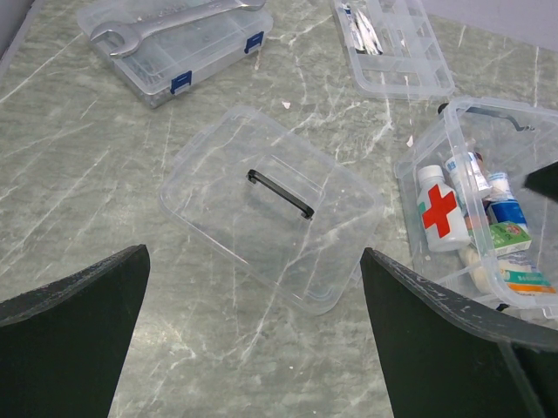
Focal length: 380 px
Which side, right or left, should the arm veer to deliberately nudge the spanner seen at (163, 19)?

left

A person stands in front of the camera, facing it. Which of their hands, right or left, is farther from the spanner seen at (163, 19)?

left

